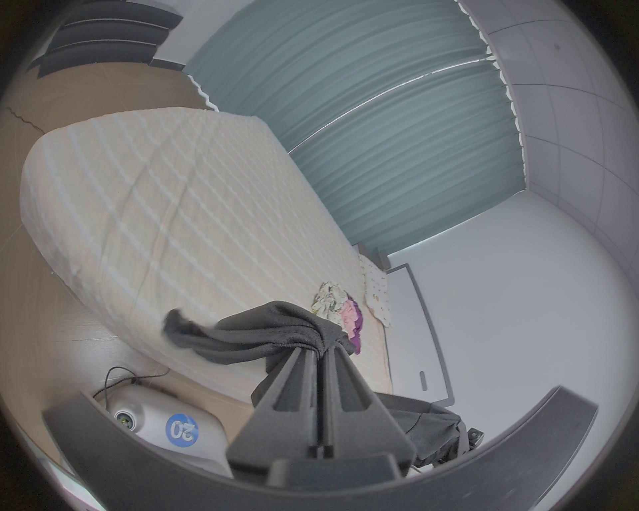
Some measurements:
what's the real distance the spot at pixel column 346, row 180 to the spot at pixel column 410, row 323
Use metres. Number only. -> 1.50
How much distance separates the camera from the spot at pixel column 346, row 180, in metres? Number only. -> 1.68
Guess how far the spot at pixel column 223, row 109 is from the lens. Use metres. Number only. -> 1.29
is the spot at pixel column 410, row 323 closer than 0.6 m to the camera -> No.
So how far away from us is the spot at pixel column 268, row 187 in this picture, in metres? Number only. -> 0.79
